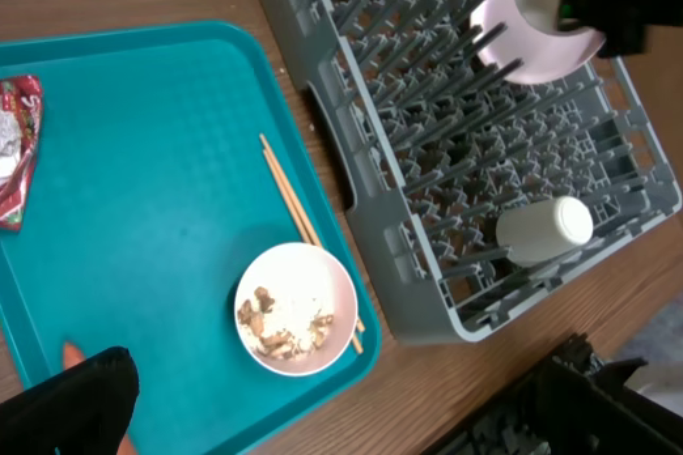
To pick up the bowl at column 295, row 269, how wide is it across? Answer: Width-wise, the bowl at column 295, row 269 comes in at 120 mm.
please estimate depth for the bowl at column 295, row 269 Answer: The estimated depth of the bowl at column 295, row 269 from the camera is 425 mm.
